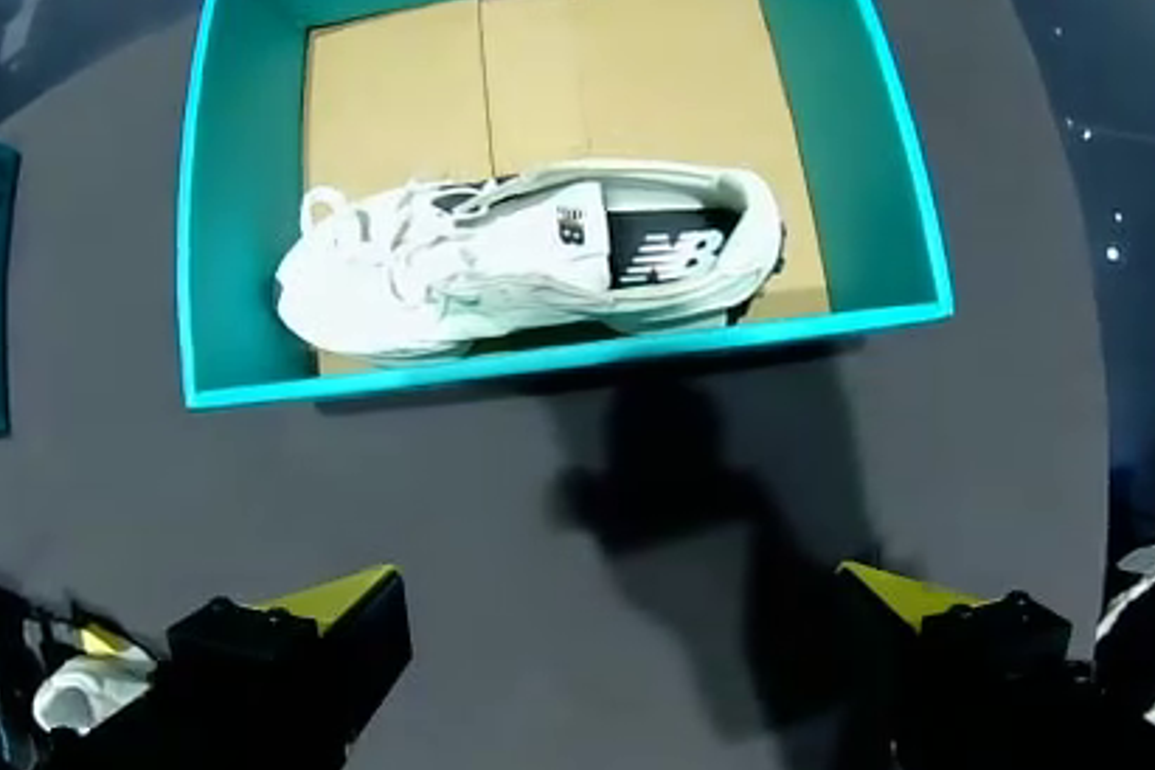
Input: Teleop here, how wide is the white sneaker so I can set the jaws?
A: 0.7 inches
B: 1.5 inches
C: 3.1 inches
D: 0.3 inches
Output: C: 3.1 inches
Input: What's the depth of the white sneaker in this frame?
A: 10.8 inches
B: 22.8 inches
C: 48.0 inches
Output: A: 10.8 inches
